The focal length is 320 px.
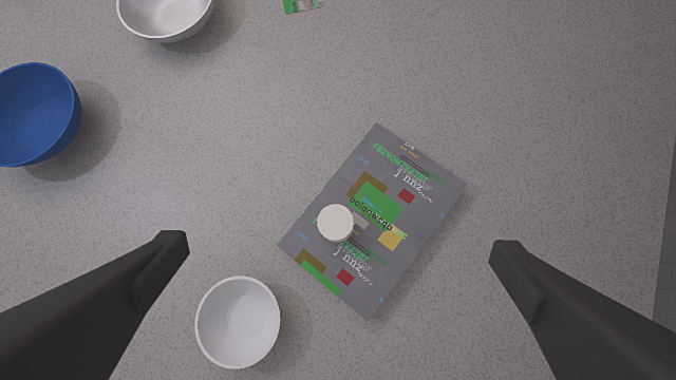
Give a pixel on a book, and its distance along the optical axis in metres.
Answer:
(383,215), 0.339 metres

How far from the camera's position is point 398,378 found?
1.043ft

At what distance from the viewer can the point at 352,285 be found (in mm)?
324

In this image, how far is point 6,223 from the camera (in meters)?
0.385

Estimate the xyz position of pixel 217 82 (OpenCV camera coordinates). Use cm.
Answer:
(-15.8, -14.0, 41.2)

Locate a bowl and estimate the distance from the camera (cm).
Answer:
[237, 322], 33.7 cm

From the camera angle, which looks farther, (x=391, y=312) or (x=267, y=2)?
(x=267, y=2)

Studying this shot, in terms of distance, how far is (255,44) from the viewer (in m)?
0.422

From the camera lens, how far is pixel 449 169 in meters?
0.365

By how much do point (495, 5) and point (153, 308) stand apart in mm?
557

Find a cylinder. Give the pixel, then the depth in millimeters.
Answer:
[336,223], 313 millimeters

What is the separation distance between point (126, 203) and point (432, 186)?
36.1cm

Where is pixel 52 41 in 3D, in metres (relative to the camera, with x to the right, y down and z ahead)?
(-0.403, -0.209, 0.445)

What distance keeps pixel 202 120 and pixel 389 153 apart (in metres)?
0.239

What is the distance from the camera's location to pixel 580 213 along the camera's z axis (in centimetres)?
34.4

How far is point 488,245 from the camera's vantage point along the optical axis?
0.343 metres

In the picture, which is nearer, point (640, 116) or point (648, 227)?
point (648, 227)

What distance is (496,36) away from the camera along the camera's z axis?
40.2 centimetres

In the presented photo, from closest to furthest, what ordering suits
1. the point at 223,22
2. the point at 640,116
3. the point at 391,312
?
the point at 391,312 < the point at 640,116 < the point at 223,22

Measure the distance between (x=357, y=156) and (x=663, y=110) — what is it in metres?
0.359
